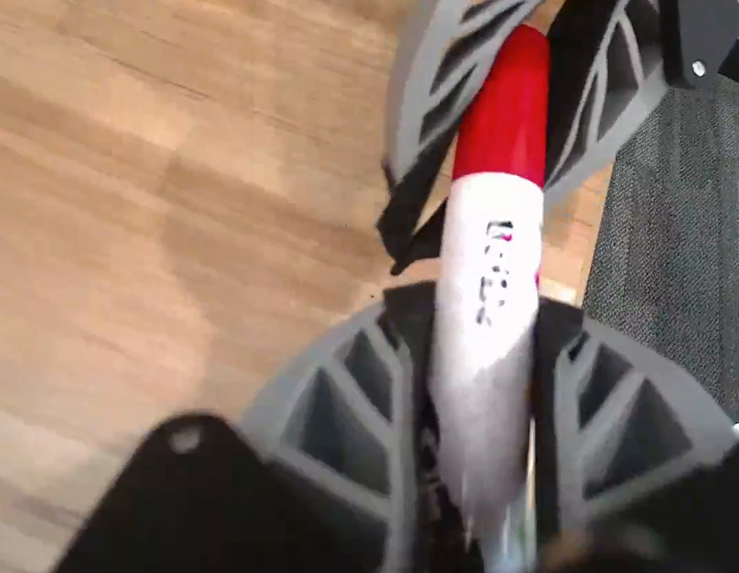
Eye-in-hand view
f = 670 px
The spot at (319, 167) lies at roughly 19.8cm from the camera.
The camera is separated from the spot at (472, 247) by 11.4cm.
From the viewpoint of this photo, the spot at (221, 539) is 7.2cm away.
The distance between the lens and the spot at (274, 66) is 20.6cm.
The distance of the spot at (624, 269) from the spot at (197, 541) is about 113.3cm.
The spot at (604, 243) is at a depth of 112.1cm.
